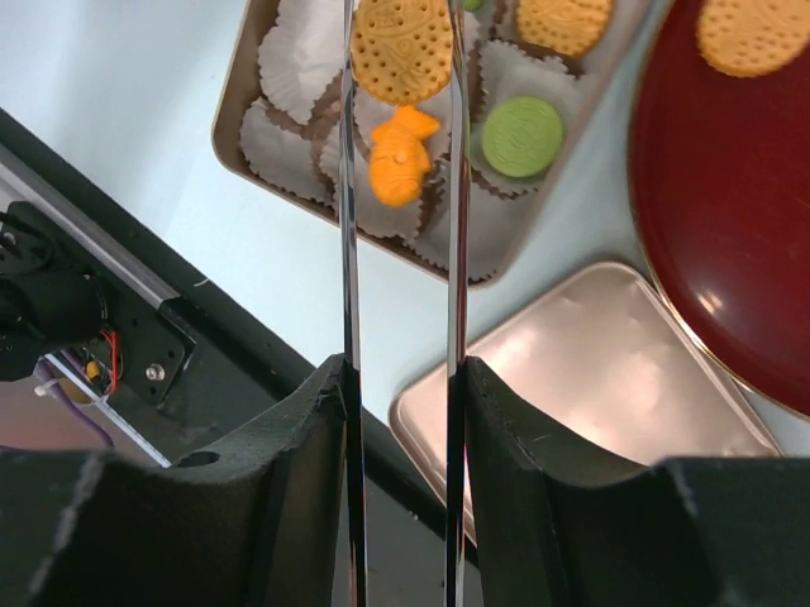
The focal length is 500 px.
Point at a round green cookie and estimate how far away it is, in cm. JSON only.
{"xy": [522, 138], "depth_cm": 26.8}
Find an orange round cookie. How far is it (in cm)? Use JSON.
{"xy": [563, 25], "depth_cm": 25.1}
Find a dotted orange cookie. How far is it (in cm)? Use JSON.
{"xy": [749, 38], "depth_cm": 23.0}
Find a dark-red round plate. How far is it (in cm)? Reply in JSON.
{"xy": [718, 142], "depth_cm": 25.0}
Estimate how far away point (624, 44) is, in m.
0.247
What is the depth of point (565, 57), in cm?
24.9
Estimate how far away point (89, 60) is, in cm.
35.9
